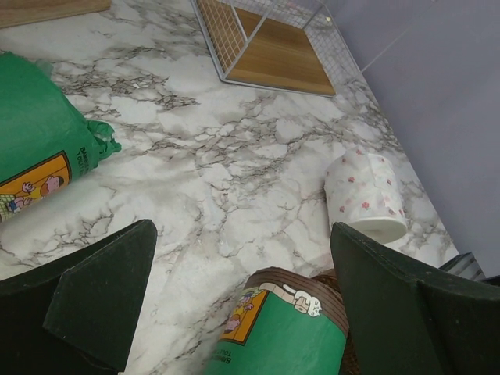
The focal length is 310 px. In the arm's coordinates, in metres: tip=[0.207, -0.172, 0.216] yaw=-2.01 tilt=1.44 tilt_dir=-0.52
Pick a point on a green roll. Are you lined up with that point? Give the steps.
Green roll: at (51, 146)
Where the gripper would land if lowered vertically: (136, 301)
Error right in the picture ~ -0.103 m
Error up in the picture ~ 0.089 m
Picture right, in the arm's axes = (cos(yaw), sin(yaw)) = (cos(-2.01), sin(-2.01)) = (-0.425, -0.905)
Picture up, in the arm's axes = (-sin(yaw), cos(yaw)) = (0.905, -0.425)
Move = error right * picture right + error up * picture up = -0.103 * (-0.425, -0.905) + 0.089 * (0.905, -0.425) = (0.124, 0.055) m
New position = tip + move = (0.207, -0.172) + (0.124, 0.055) = (0.331, -0.117) m
Distance to move = sqrt(0.124**2 + 0.055**2) = 0.136 m
Lined up (within 0.02 m)? 0.136 >= 0.02, so no
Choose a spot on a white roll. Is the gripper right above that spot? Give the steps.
White roll: at (363, 198)
Where the gripper would land if lowered vertically: (136, 301)
Error right in the picture ~ 0.268 m
Error up in the picture ~ 0.152 m
Picture right, in the arm's axes = (cos(yaw), sin(yaw)) = (cos(-2.01), sin(-2.01)) = (-0.425, -0.905)
Picture up, in the arm's axes = (-sin(yaw), cos(yaw)) = (0.905, -0.425)
Move = error right * picture right + error up * picture up = 0.268 * (-0.425, -0.905) + 0.152 * (0.905, -0.425) = (0.024, -0.307) m
New position = tip + move = (0.207, -0.172) + (0.024, -0.307) = (0.231, -0.479) m
Distance to move = sqrt(0.024**2 + (-0.307)**2) = 0.308 m
Lined up (within 0.02 m)? 0.308 >= 0.02, so no
